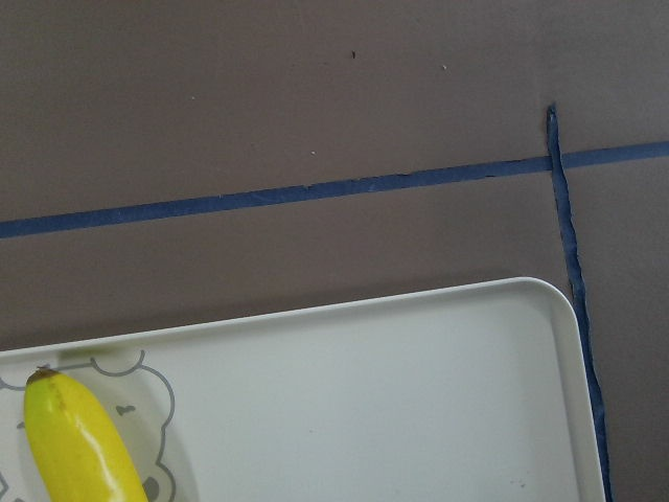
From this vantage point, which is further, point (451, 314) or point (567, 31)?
point (567, 31)

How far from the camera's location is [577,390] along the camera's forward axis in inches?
12.19

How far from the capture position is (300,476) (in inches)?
11.63

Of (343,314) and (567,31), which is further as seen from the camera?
(567,31)

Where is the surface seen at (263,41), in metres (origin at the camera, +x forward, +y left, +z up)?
(0.313, 0.046, 0.137)

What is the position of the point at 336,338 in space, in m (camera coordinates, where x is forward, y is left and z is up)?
(0.302, -0.001, -0.053)

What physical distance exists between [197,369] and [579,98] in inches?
12.03

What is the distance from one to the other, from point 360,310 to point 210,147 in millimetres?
138

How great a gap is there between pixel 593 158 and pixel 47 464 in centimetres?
37.5

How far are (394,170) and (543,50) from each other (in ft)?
0.43

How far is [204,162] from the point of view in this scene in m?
0.30

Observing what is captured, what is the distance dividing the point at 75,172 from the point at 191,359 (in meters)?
0.14

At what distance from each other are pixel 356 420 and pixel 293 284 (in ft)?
0.30

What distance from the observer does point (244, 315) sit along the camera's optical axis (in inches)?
11.84

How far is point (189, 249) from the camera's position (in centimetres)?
30.1

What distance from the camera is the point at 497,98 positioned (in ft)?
1.06

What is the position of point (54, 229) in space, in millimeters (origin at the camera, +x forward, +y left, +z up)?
(295, 170, 15)

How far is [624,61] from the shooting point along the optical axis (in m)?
0.33

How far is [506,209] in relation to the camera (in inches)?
12.54

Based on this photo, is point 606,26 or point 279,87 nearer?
point 279,87

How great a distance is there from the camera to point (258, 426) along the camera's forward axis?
0.29 meters
